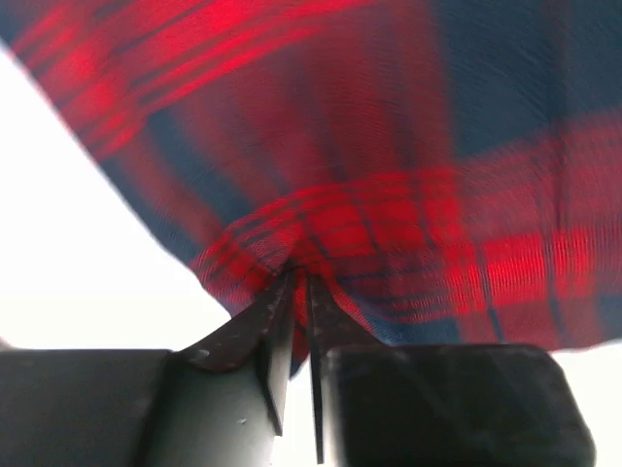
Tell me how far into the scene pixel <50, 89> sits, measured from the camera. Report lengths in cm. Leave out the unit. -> 13.1
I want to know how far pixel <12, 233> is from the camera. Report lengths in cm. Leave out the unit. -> 19.4
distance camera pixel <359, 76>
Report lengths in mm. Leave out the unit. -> 106
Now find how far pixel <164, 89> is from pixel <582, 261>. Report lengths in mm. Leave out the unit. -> 142
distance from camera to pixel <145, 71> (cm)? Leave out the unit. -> 11.8
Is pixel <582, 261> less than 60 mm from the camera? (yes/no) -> no
